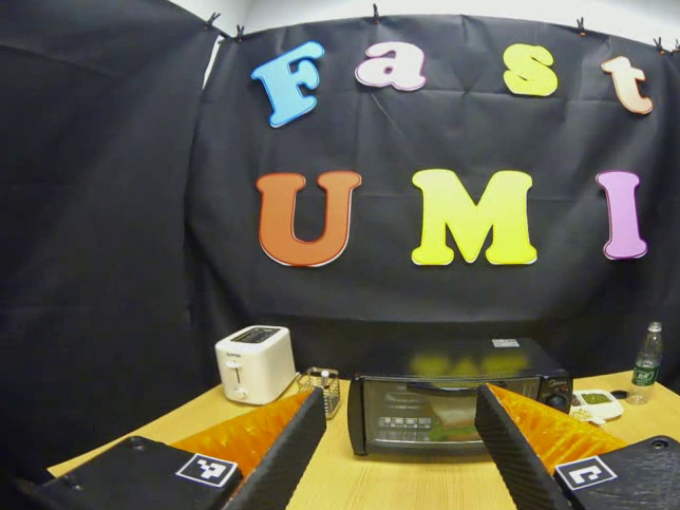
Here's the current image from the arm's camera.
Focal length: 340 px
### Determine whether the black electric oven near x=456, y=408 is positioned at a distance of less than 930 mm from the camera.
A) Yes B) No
A) Yes

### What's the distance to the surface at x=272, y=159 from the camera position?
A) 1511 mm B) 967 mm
B) 967 mm

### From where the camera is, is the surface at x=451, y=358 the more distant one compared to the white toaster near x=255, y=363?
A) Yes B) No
B) No

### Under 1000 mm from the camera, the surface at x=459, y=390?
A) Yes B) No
A) Yes

